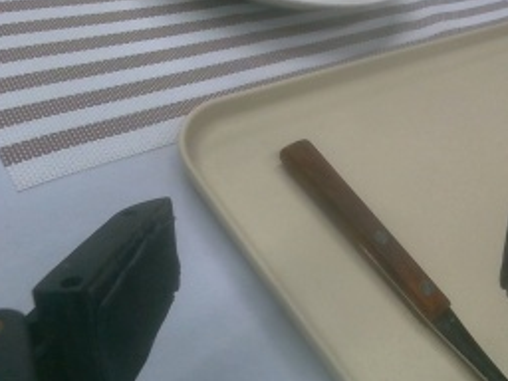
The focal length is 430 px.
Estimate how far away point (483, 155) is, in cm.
25.2
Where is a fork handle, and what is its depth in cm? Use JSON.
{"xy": [364, 233], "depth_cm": 18.6}
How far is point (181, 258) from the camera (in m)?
0.169
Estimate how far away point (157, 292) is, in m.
0.086
